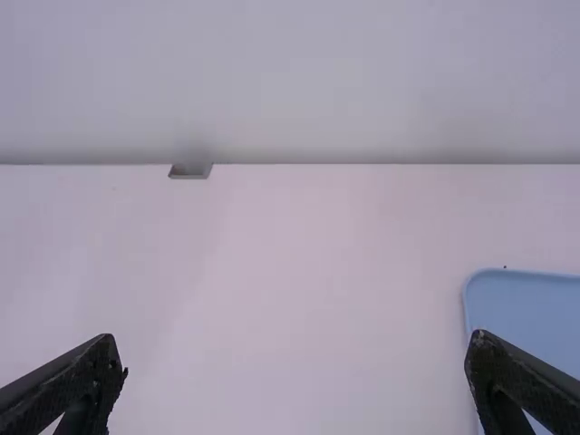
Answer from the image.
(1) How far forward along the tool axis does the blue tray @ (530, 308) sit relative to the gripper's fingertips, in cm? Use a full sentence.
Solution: Along the gripper's pointing direction, the blue tray @ (530, 308) lies ahead of the fingertips by 20.4 cm.
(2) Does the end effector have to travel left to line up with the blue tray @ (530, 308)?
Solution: No
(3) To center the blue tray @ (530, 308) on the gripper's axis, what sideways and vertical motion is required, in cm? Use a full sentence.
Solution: The in-plane displacement from the gripper axis to the blue tray @ (530, 308) amounts to 23.3 cm right and 15.4 cm down.
